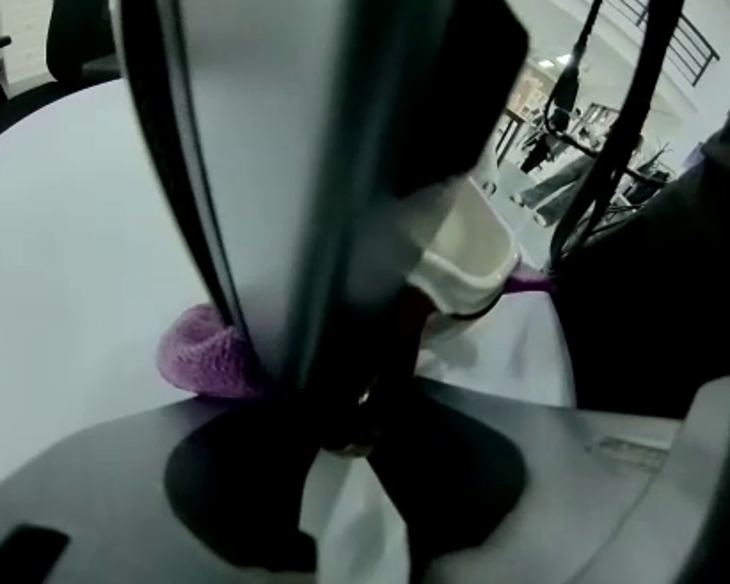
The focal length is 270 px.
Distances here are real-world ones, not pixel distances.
Distance, the spot at (114,283) to the spot at (114,112)? Answer in a sentence.
=> In the real scene, the spot at (114,283) and the spot at (114,112) are separated by 0.184 m, point to point.
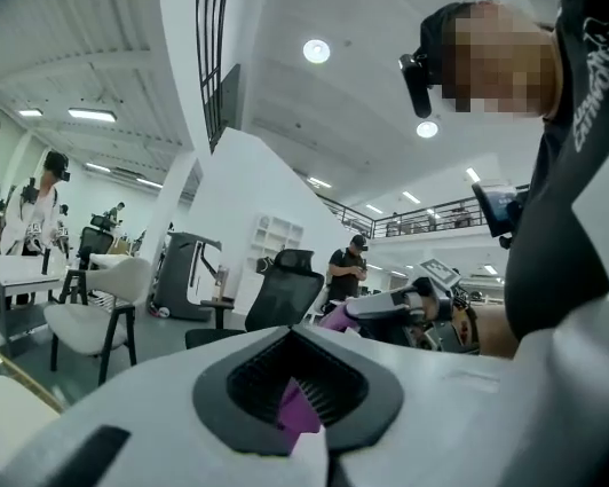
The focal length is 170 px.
Distance, the black office chair at (281,291) to the spot at (166,99)? Answer in a sentence.
=> In the real scene, the black office chair at (281,291) and the spot at (166,99) are separated by 2.298 m, point to point.
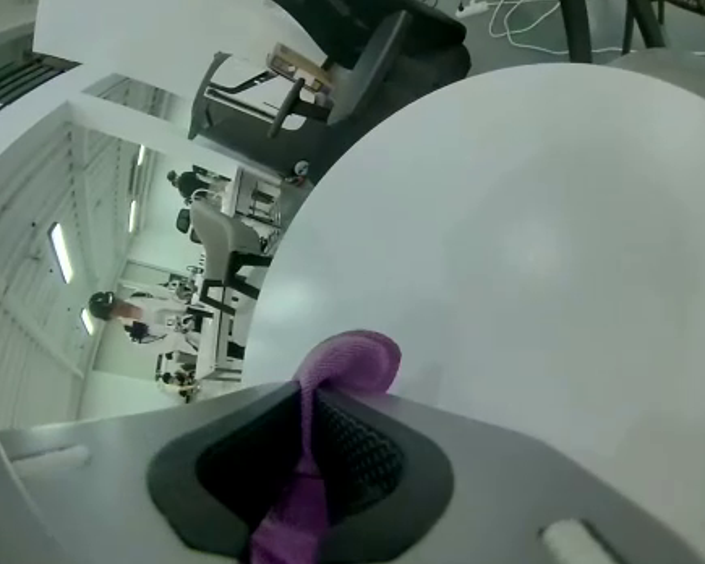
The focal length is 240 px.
Distance, the spot at (169,154) to the spot at (310,261)? Answer in a sentence.
=> In the real scene, the spot at (169,154) and the spot at (310,261) are separated by 2.587 m, point to point.
